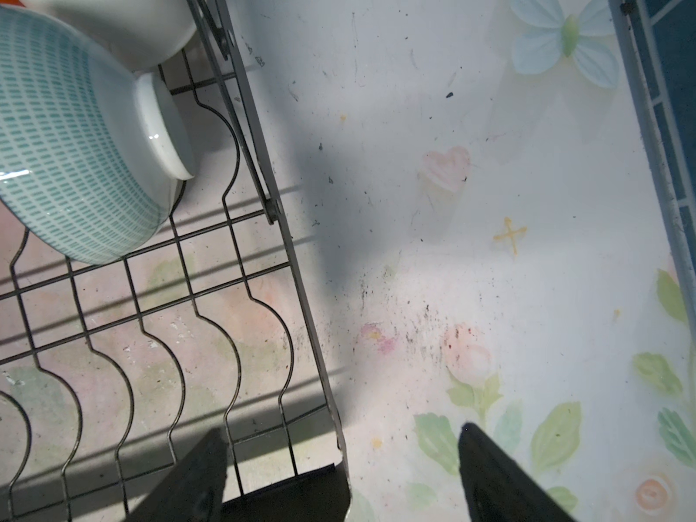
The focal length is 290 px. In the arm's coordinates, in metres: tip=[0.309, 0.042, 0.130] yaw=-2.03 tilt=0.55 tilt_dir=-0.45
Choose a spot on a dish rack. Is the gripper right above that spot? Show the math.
Dish rack: at (66, 493)
Going straight down, the gripper lands at: (338, 360)
Error right in the image ≈ -0.190 m
Error up in the image ≈ -0.085 m
Image right, in the arm's axes = (cos(yaw), sin(yaw)) = (cos(-2.03), sin(-2.03)) = (-0.443, -0.896)
Image up, in the arm's axes = (-sin(yaw), cos(yaw)) = (0.896, -0.443)
Move = error right × image right + error up × image up = -0.190 × (-0.443, -0.896) + (-0.085) × (0.896, -0.443) = (0.008, 0.208) m
Target = tip + move = (0.309, 0.042) + (0.008, 0.208) = (0.317, 0.250) m
Length of the move = √(0.008² + 0.208²) = 0.208 m
Lined up (within 0.02 m)? 0.208 ≥ 0.02, so no
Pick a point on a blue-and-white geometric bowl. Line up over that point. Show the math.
Blue-and-white geometric bowl: at (71, 133)
Going straight down, the gripper lands at: (338, 360)
Error right in the image ≈ -0.110 m
Error up in the image ≈ 0.105 m
Image right, in the arm's axes = (cos(yaw), sin(yaw)) = (cos(-2.03), sin(-2.03)) = (-0.443, -0.896)
Image up, in the arm's axes = (-sin(yaw), cos(yaw)) = (0.896, -0.443)
Move = error right × image right + error up × image up = -0.110 × (-0.443, -0.896) + 0.105 × (0.896, -0.443) = (0.143, 0.052) m
Target = tip + move = (0.309, 0.042) + (0.143, 0.052) = (0.452, 0.094) m
Length of the move = √(0.143² + 0.052²) = 0.152 m
Lined up before the move (within 0.02 m)? 0.152 ≥ 0.02, so no
